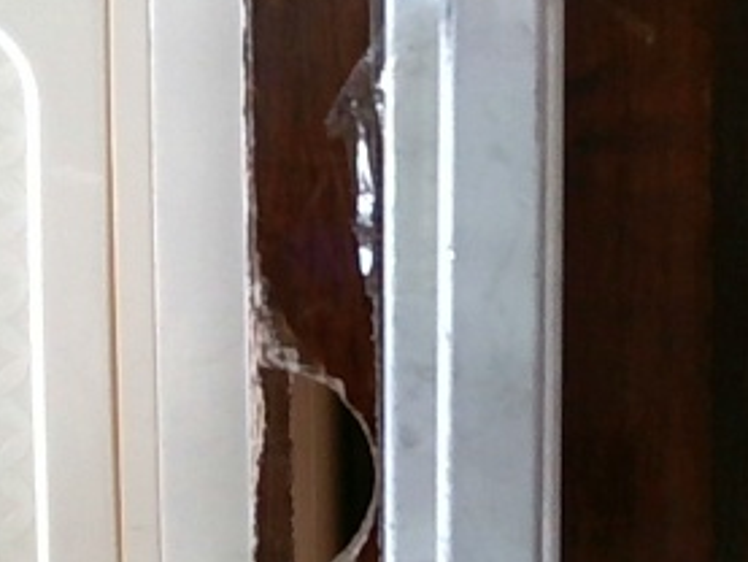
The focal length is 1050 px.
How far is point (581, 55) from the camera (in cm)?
17.4
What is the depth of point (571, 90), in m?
0.174
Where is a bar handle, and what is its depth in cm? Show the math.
Position in the image: (471, 376)
Edges: (382, 360), (560, 360)
Apparent span = 560 − 382 = 178 px
Real span ≈ 2.6 cm
Distance = focal length × real span / apparent span = 1050 × 2.6 / 178 = 15.3 cm
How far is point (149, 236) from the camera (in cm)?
30.1
